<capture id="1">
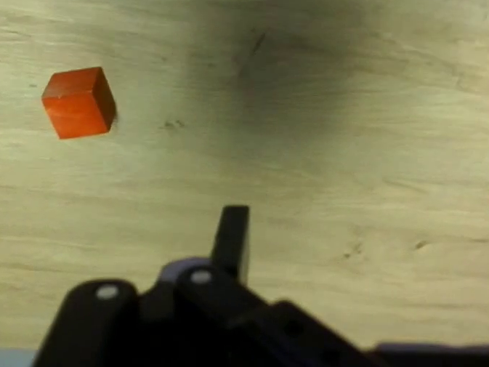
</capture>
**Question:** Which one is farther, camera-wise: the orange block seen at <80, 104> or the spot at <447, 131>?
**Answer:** The spot at <447, 131>

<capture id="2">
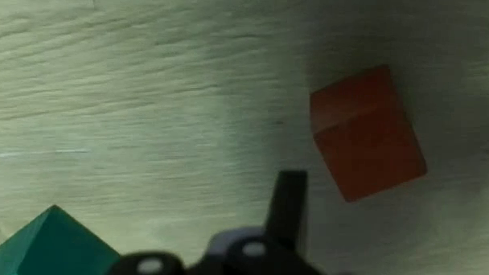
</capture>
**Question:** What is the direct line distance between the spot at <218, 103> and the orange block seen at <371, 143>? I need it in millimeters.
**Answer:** Around 79 mm

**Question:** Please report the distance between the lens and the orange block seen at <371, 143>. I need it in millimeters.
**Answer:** Around 238 mm

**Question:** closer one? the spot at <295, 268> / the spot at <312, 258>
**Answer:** The spot at <295, 268>

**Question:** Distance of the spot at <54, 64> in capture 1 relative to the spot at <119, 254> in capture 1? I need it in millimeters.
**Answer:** Around 215 mm

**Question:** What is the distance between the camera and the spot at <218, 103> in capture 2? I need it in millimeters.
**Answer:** Around 280 mm

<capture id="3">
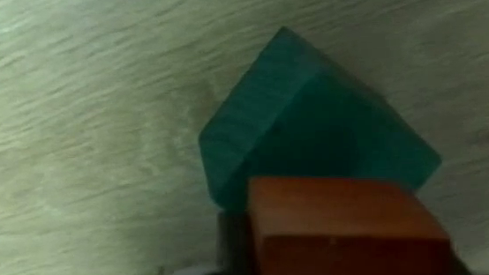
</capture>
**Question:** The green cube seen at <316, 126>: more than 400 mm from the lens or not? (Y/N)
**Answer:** N

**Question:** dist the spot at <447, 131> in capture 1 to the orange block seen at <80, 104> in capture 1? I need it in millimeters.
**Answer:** Around 318 mm

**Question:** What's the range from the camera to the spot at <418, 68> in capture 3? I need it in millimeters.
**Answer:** Around 242 mm

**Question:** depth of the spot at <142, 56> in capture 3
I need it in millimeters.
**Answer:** Around 226 mm

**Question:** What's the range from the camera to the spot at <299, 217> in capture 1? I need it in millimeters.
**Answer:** Around 541 mm

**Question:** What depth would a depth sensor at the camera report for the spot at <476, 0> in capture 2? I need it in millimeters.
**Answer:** Around 247 mm

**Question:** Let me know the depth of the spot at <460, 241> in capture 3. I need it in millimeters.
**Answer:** Around 273 mm

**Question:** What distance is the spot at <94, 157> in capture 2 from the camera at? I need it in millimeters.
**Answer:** Around 298 mm

